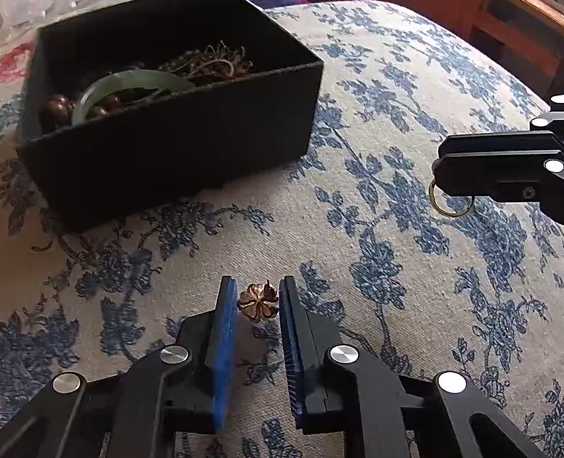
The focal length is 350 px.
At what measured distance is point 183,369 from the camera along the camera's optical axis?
76mm

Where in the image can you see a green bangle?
(128, 85)

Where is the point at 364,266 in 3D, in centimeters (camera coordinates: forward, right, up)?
(15.0, 3.6, -1.7)

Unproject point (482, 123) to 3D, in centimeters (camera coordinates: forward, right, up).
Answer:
(22.3, 15.1, 7.5)

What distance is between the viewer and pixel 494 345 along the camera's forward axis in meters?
0.131

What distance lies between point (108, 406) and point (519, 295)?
0.582ft

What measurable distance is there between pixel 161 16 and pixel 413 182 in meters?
0.188

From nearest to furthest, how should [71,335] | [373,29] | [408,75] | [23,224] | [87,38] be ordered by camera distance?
[71,335] → [23,224] → [87,38] → [408,75] → [373,29]

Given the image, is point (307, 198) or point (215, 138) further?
point (307, 198)

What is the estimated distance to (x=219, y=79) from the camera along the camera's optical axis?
19.6 cm

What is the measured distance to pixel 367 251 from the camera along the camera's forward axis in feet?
0.506

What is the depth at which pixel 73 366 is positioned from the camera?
0.363 ft

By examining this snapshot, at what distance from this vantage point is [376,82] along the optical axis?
236mm

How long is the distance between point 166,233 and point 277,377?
7.7 cm

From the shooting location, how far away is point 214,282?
0.139 m

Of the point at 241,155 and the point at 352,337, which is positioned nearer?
the point at 352,337

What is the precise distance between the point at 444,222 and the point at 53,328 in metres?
0.188

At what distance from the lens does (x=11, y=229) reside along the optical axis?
139 millimetres
